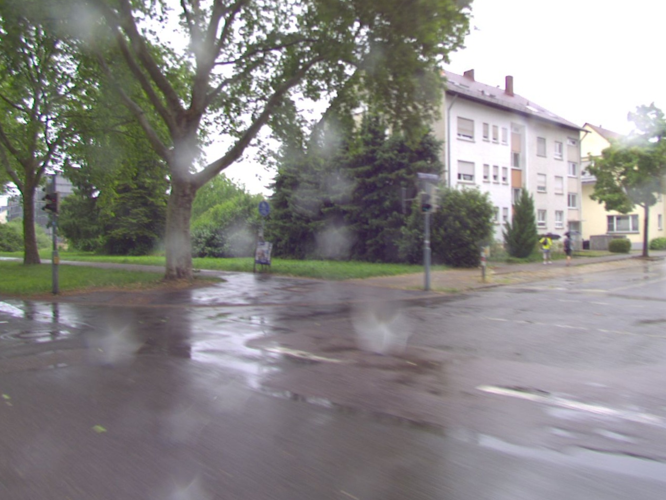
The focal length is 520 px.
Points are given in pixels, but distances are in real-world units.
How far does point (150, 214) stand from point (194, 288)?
3681 centimetres

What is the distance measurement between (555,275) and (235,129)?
15709mm

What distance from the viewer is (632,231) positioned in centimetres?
5114

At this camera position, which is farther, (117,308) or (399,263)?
(399,263)

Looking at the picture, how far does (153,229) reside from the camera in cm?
4871

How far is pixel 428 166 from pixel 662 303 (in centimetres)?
1750

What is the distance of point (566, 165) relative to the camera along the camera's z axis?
142 ft

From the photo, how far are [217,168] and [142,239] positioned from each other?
3549cm

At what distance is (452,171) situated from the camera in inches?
1288

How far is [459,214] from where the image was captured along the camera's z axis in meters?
24.0

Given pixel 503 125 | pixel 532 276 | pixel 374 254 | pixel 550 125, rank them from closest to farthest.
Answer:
1. pixel 532 276
2. pixel 374 254
3. pixel 503 125
4. pixel 550 125

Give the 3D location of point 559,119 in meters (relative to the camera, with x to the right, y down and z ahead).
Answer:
(19.45, -10.89, 44.46)

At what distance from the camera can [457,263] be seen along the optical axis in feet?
80.3

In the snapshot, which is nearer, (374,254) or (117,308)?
(117,308)

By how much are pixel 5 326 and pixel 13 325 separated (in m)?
0.13

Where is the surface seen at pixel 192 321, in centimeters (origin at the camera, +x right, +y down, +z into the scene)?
(-440, 217, 1638)

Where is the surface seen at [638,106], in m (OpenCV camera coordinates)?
(20.19, -9.17, 34.14)

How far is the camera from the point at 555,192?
42.1 meters

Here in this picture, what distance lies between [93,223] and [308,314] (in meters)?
46.7

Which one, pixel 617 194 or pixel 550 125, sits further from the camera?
pixel 550 125

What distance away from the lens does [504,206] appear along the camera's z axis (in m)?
36.8

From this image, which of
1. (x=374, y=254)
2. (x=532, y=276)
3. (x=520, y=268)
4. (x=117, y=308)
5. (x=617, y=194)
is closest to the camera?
(x=117, y=308)

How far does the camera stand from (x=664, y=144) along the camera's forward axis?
31.7m
